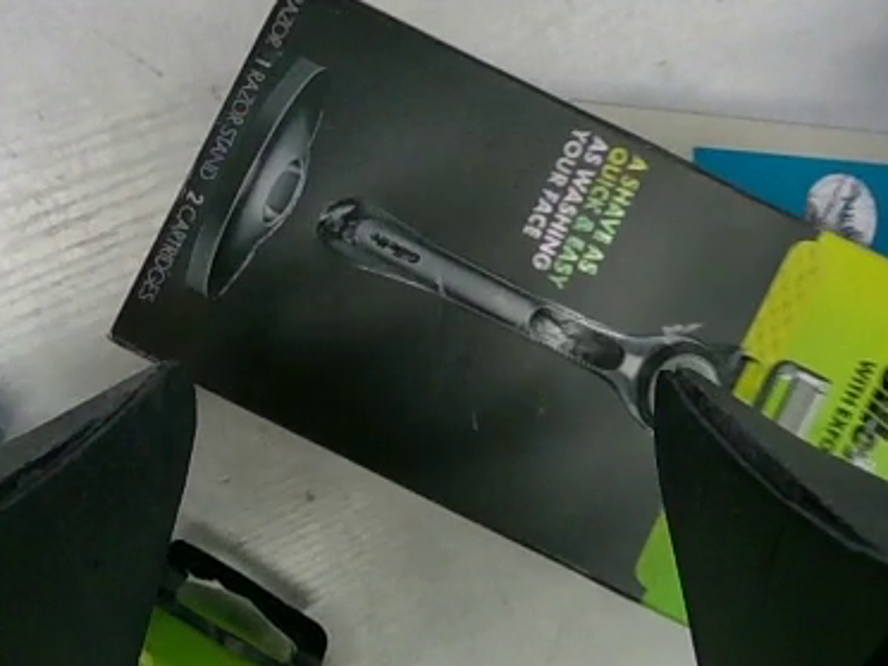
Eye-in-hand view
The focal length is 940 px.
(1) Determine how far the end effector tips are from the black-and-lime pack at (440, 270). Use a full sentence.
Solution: The distance from the fingertips to the black-and-lime pack at (440, 270) is 6.4 centimetres.
